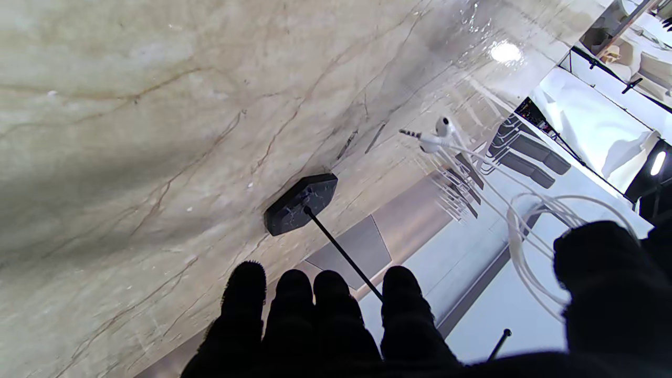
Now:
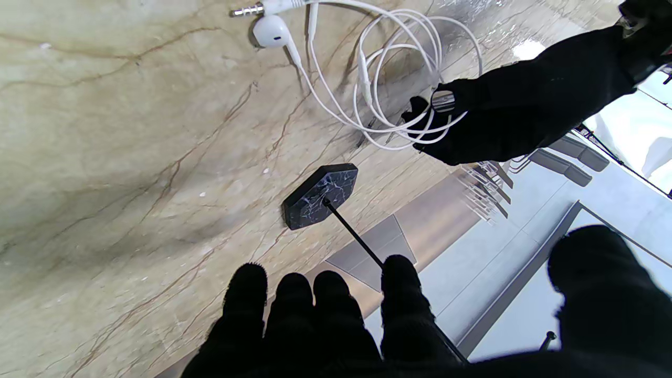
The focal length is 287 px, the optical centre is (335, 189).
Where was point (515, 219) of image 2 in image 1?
[484, 219]
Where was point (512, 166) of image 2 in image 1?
[483, 167]
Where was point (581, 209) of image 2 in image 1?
[544, 209]
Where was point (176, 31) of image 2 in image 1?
[173, 73]
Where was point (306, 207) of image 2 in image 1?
[288, 215]
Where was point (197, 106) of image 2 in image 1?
[189, 134]
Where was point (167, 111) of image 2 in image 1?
[160, 140]
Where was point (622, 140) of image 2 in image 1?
[585, 142]
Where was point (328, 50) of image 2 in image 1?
[312, 79]
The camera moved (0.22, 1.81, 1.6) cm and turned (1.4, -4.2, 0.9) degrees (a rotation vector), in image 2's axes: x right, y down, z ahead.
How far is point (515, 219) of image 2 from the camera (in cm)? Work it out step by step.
In image 1: (484, 219)
Lens distortion: small
With the camera's turn undone = (484, 219) rotated by (-1.4, 4.2, -0.9) degrees = (513, 225)
Shift in y = 225 - 219 = 6 px, too small to triangulate
Estimated depth ~ 81.7 cm
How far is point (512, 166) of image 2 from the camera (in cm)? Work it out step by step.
In image 1: (483, 167)
Lens distortion: small
With the camera's turn undone = (483, 167) rotated by (-1.4, 4.2, -0.9) degrees = (510, 171)
Shift in y = 171 - 166 = 5 px, too small to triangulate
Estimated depth ~ 101.0 cm
